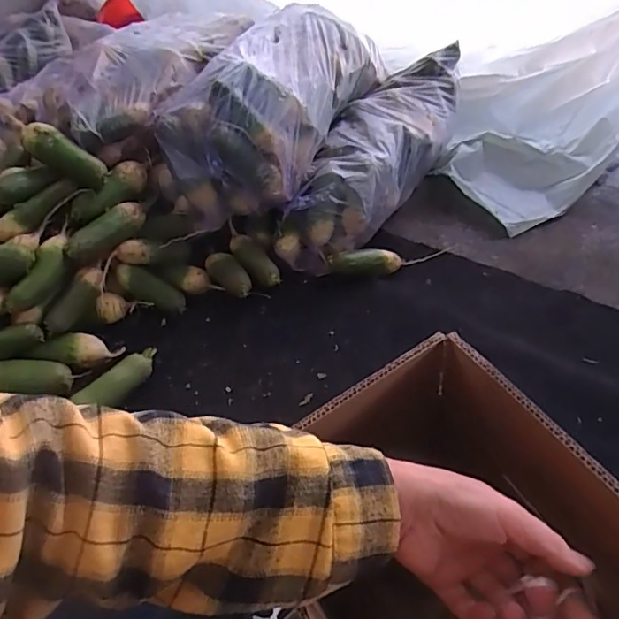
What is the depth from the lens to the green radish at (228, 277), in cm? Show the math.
Edges: (210, 254), (247, 296)
Physical span across the view ≈ 11.7 cm
Span in pixels = √((247 − 210)² + (296 − 254)²) = 56 px
Focal length ≈ 520 px
Distance from the camera = focal length × physical span / span in pixels = 520 × 11.7 / 56 = 108.6 cm
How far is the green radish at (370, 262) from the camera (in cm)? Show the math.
Edges: (328, 262), (402, 262)
Physical span across the view ≈ 15.8 cm
Span in pixels = 402 − 328 = 74 px
Distance from the camera = focal length × physical span / span in pixels = 520 × 15.8 / 74 = 111.0 cm
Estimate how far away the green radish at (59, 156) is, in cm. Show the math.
Edges: (22, 128), (104, 183)
Physical span across the view ≈ 19.5 cm
Span in pixels = √((104 − 22)² + (183 − 128)²) = 99 px
Distance from the camera = focal length × physical span / span in pixels = 520 × 19.5 / 99 = 102.4 cm
